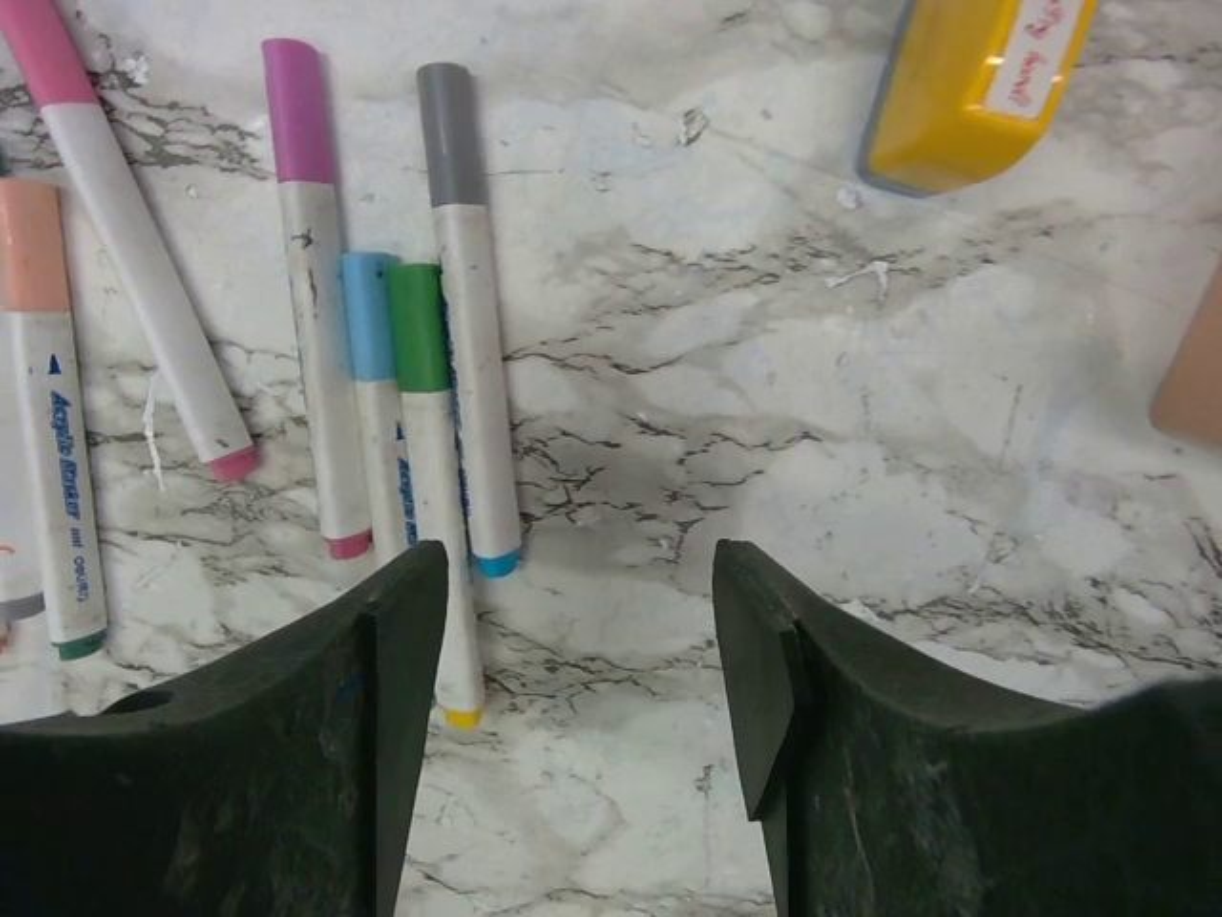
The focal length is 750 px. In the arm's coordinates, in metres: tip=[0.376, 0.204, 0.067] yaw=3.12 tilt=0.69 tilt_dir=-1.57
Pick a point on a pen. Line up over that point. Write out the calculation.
Pen: at (35, 33)
Where the gripper would land: (589, 494)
Error right in the picture ≈ -0.122 m
Error up in the picture ≈ 0.108 m
Picture right, in the arm's axes = (cos(yaw), sin(yaw)) = (cos(3.12), sin(3.12)) = (-1.000, 0.022)
Picture up, in the arm's axes = (-sin(yaw), cos(yaw)) = (-0.022, -1.000)
Move = error right × picture right + error up × picture up = -0.122 × (-1.000, 0.022) + 0.108 × (-0.022, -1.000) = (0.120, -0.111) m
New position = tip + move = (0.376, 0.204) + (0.120, -0.111) = (0.496, 0.093) m
Length of the move = √(0.120² + (-0.111)²) = 0.163 m
Lined up already (within 0.02 m)? 0.163 ≥ 0.02, so no
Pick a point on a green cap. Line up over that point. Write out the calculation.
Green cap: at (417, 325)
Where the gripper would land: (589, 494)
Error right in the picture ≈ -0.041 m
Error up in the picture ≈ 0.044 m
Picture right, in the arm's axes = (cos(yaw), sin(yaw)) = (cos(3.12), sin(3.12)) = (-1.000, 0.022)
Picture up, in the arm's axes = (-sin(yaw), cos(yaw)) = (-0.022, -1.000)
Move = error right × picture right + error up × picture up = -0.041 × (-1.000, 0.022) + 0.044 × (-0.022, -1.000) = (0.040, -0.045) m
New position = tip + move = (0.376, 0.204) + (0.040, -0.045) = (0.416, 0.159) m
Length of the move = √(0.040² + (-0.045)²) = 0.060 m
Lined up already (within 0.02 m)? 0.060 ≥ 0.02, so no
